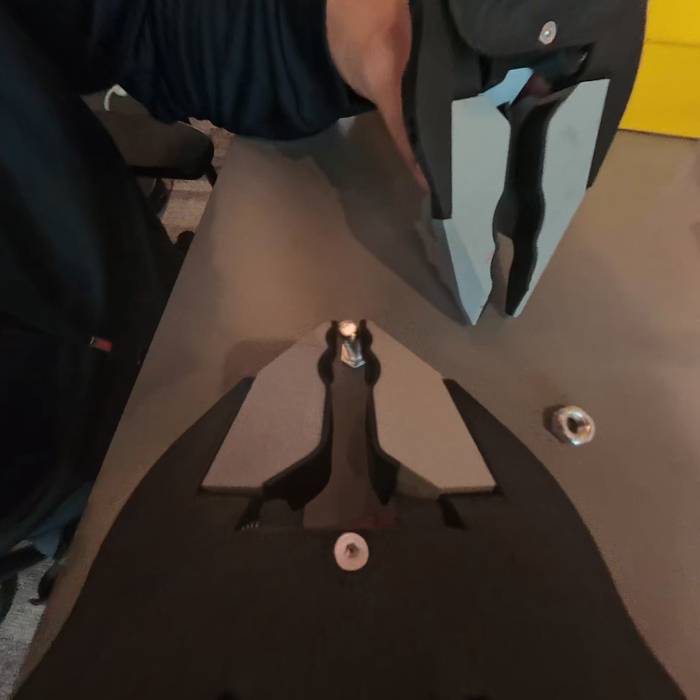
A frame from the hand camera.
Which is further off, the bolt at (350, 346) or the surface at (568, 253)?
The surface at (568, 253).
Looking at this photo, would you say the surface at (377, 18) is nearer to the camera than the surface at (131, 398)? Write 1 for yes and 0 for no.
1
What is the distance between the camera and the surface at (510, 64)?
108 mm.
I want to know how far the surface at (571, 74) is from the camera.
115 mm.
